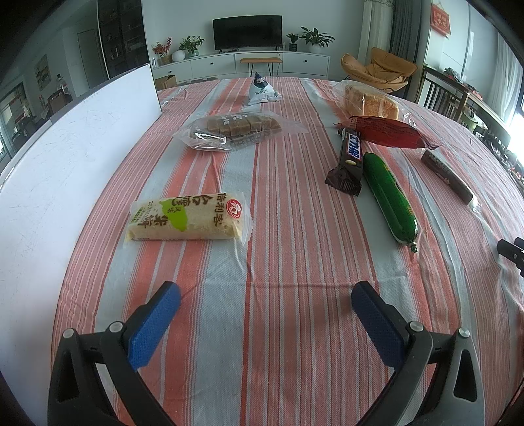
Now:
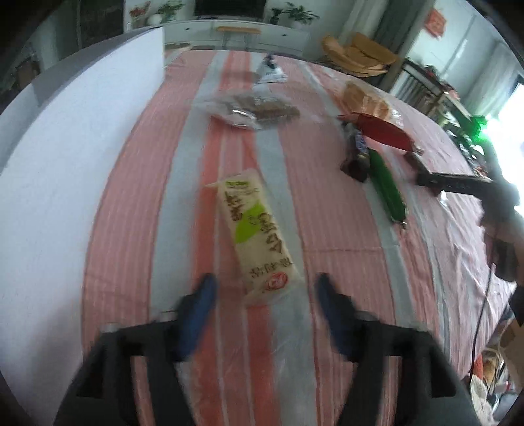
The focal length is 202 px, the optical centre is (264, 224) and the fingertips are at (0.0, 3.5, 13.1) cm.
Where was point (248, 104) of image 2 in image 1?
[218, 124]
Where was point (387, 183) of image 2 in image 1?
[389, 194]
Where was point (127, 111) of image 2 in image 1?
[118, 143]
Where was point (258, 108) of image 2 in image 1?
[229, 128]
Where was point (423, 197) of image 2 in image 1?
[448, 206]
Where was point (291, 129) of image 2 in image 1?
[271, 145]
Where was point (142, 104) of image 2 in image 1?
[134, 138]
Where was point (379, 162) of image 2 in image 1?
[379, 168]
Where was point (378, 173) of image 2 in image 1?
[377, 182]
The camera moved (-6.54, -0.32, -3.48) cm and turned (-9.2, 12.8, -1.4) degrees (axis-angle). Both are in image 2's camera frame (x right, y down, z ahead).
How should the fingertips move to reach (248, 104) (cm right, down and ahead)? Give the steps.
Same point in image 1: (218, 124)
Lens distortion: significant, but it mostly cancels in the depth
Without the rotation = (218, 124) rotated by (9.2, -12.8, 1.4) degrees = (162, 66)
Shift in x = 162 − 248 = -86 px
Pixels from centre = 162 − 264 = -102 px
Depth = (focal length × move right − pixels from centre × move ahead) / shift = (202 × (-6.54) − (-102) × (-3.48)) / (-86) = (-1321.08 − 354.96) / (-86) = -1676.04 / (-86) = 19.5 cm
Right of the camera ≈ -1.8 cm
Down from the camera ≈ -13.5 cm
From the fingertips = (right, down, depth) − fingertips = (-1.8, -13.5, 19.5) − (0.0, 3.5, 13.1) = (-1.8, -17.0, 6.4) cm
Between the fingers? no
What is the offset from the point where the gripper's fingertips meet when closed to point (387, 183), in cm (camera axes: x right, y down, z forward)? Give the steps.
Same point in image 1: (389, 194)
Lens distortion: too large to triangulate
Depth by eye ≈ 18.1 cm
Right of the camera ≈ 13.0 cm
Down from the camera ≈ -4.3 cm
From the fingertips = (right, down, depth) − fingertips = (13.0, -4.3, 18.1) − (0.0, 3.5, 13.1) = (13.0, -7.8, 5.0) cm
Between the fingers? no
